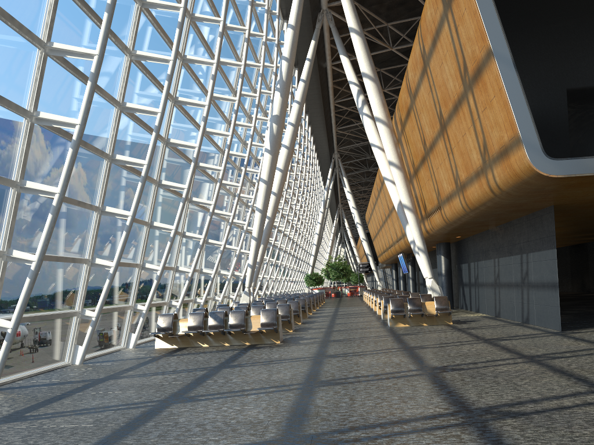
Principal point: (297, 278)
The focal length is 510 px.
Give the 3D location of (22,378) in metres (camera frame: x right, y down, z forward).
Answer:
(-4.94, 1.82, 9.23)

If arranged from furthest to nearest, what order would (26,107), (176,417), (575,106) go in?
(575,106)
(26,107)
(176,417)

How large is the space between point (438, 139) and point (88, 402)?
1124 cm

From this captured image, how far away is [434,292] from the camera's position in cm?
2026

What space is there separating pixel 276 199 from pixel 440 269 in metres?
8.09

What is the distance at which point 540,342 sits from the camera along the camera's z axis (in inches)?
414

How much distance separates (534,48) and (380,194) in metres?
16.9

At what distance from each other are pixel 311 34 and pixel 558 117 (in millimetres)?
15291

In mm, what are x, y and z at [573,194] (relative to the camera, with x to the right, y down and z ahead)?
(5847, -1757, 10818)

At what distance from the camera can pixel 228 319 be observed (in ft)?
43.3

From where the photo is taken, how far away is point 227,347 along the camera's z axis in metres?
12.4

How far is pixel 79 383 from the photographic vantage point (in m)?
8.43

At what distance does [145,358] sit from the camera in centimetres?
1123

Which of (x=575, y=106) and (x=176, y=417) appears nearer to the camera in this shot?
(x=176, y=417)

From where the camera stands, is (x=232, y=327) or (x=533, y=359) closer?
(x=533, y=359)

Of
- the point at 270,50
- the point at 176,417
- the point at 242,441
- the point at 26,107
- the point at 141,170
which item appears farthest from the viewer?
the point at 270,50

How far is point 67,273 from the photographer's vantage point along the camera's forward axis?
10143 mm

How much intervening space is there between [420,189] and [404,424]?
1473cm

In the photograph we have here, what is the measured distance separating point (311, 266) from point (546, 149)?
39.2 m

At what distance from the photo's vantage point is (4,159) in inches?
306

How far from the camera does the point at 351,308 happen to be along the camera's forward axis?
28.5 meters

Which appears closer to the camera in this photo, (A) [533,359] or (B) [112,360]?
(A) [533,359]

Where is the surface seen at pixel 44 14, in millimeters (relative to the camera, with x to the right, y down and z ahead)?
(-3950, -4130, 8015)
